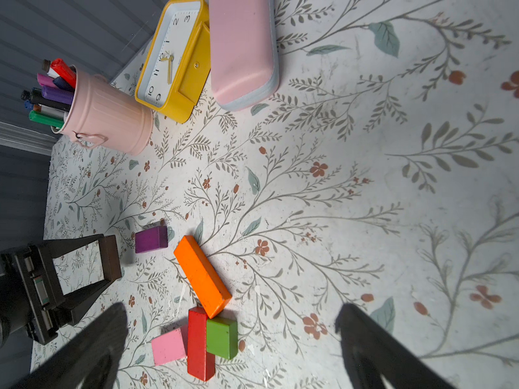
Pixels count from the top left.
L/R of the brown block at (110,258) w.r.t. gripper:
left
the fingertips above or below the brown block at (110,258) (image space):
below
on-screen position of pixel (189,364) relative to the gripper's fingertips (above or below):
below
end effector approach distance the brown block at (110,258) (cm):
17
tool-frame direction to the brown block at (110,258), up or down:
down
